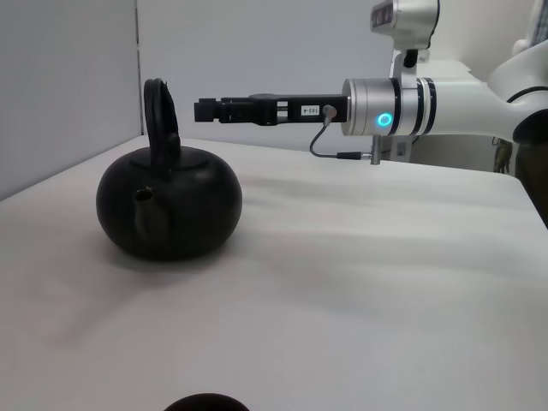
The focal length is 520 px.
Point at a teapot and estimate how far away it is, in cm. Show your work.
Location: (168, 203)
Edges: (124, 156), (240, 210)
Span in pixels = sqrt((240 - 124)^2 + (210 - 156)^2) = 128 px
True span: about 11.6 cm
Depth = focal length * true span / span in pixels = 520 * 11.6 / 128 = 47.1 cm
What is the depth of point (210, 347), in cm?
36.2
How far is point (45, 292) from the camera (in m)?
0.420
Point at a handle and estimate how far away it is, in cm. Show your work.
Location: (163, 126)
Edges: (157, 79), (167, 179)
Span in pixels = sqrt((167 - 157)^2 + (179 - 79)^2) = 100 px
True span: about 9.0 cm
Depth = focal length * true span / span in pixels = 520 * 9.0 / 100 = 46.8 cm
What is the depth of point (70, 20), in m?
0.664
